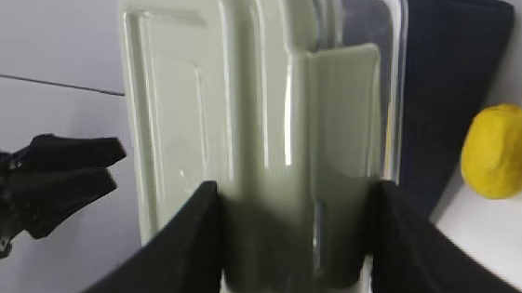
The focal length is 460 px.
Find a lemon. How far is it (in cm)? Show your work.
Pixel: (501, 155)
Edge pixels: (487, 197), (517, 107)
Size in the image = √((517 - 487)² + (197 - 107)²) = 95 px
True size ≈ 6.6 cm
Distance = focal length · true size / size in the image = 460 · 6.6 / 95 = 32.0 cm
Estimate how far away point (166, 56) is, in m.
0.125
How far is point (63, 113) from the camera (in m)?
0.812
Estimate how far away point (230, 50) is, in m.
0.094
